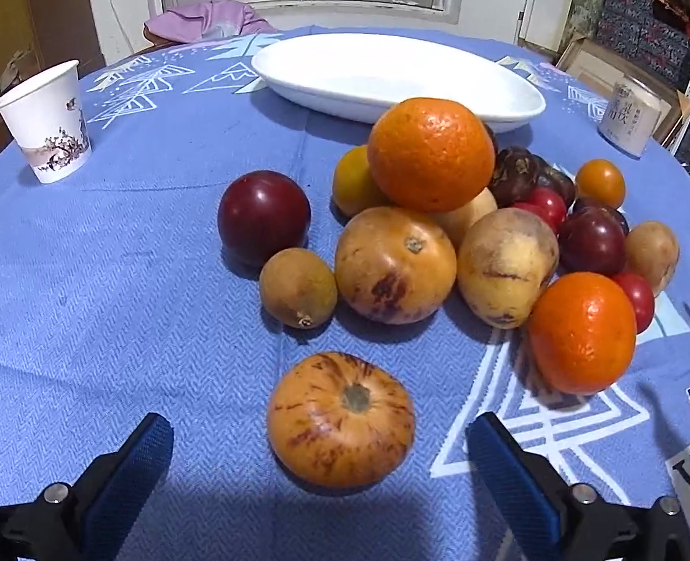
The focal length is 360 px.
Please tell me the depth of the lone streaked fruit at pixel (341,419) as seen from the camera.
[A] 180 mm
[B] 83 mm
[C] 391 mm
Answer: B
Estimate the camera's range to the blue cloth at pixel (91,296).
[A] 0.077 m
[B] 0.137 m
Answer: B
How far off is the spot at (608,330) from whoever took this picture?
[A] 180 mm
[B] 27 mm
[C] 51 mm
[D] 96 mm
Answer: D
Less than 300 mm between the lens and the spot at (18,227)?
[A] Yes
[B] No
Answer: A
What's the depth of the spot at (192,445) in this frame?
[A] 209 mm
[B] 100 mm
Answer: B
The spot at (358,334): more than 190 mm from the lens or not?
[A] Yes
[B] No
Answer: B
